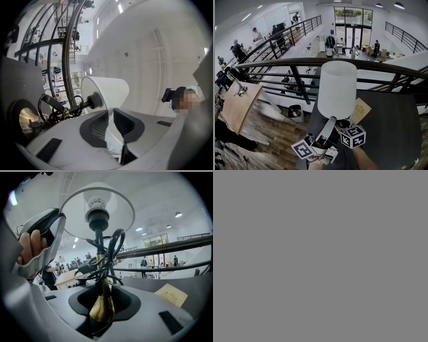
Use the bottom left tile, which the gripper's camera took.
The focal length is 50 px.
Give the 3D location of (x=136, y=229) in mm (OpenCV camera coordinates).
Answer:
(1866, -1659, 2592)

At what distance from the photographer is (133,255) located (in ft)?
1.51

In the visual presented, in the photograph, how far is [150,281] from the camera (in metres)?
0.29

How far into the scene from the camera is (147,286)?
0.856 feet

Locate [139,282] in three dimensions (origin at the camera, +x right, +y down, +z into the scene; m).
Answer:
(0.261, 0.205, 0.334)

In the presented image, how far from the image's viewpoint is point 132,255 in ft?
1.52

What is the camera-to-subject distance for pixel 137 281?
348 mm

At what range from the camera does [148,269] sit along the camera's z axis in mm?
386

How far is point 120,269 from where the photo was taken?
0.65 m

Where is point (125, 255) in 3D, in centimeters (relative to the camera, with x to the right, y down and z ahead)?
(20.5, -1.1, 51.9)

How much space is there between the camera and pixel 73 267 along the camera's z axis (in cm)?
235.1

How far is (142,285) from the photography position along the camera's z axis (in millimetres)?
295
